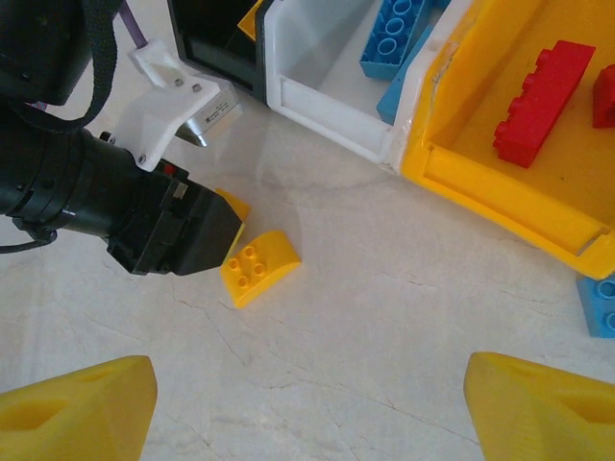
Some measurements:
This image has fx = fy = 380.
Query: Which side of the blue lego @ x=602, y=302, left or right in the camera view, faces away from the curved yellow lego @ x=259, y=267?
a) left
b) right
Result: b
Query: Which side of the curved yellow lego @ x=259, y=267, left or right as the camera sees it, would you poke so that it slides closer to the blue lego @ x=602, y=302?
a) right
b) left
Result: b
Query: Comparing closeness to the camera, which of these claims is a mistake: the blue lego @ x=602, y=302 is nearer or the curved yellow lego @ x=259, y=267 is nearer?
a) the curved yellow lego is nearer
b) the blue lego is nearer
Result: a
